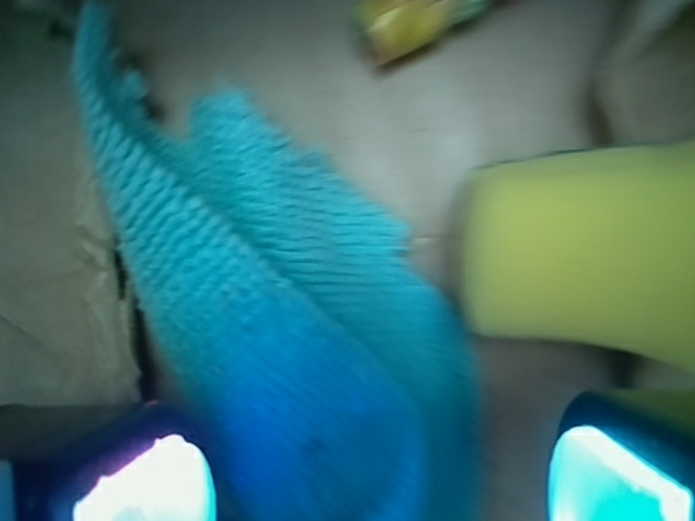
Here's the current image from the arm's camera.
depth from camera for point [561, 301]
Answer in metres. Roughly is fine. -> Around 0.08 metres.
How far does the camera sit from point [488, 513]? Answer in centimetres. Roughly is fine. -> The camera is 10 centimetres from point [488, 513].
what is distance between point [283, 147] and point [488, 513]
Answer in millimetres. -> Straight line: 93 millimetres.
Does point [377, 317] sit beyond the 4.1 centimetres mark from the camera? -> Yes
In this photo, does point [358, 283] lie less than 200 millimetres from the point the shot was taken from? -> Yes
